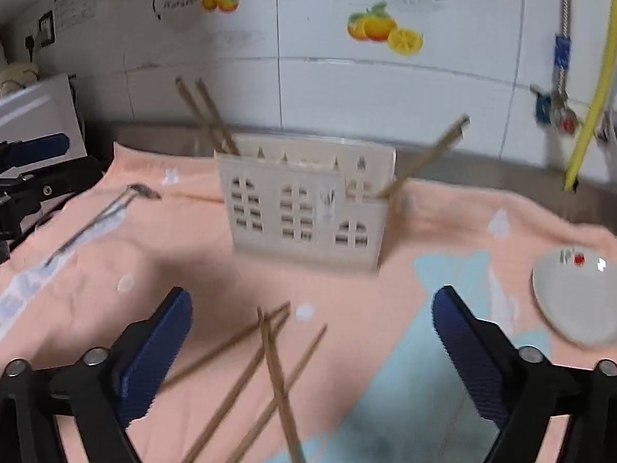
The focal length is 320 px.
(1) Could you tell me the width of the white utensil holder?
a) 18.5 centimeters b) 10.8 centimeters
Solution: a) 18.5 centimeters
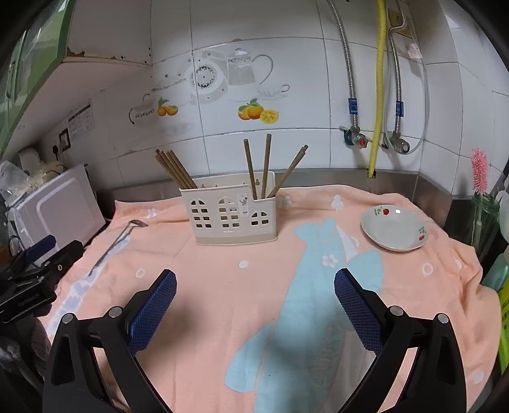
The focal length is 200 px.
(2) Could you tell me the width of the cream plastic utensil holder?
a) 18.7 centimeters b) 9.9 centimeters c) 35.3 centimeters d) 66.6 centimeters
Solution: a) 18.7 centimeters
